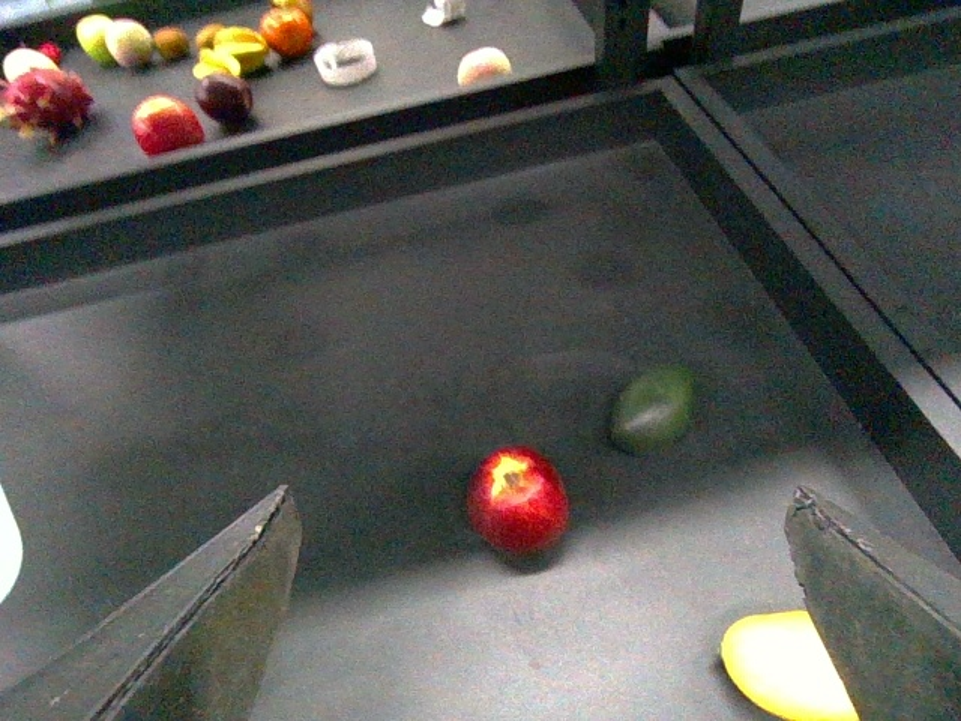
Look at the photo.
With the gripper camera view in mind, would the dark green fruit at (x=652, y=416) be narrower than 10 centimetres? yes
Is the red apple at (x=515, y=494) too broad to fit between fingers with a 20 centimetres opening? no
Please state how far the dark green fruit at (x=652, y=416) has to travel left/right, up/down and forward/back, in directions relative to the camera, to get to the red apple at (x=515, y=494). Give it in cm. left: 10.9; down: 5.0; back: 4.8
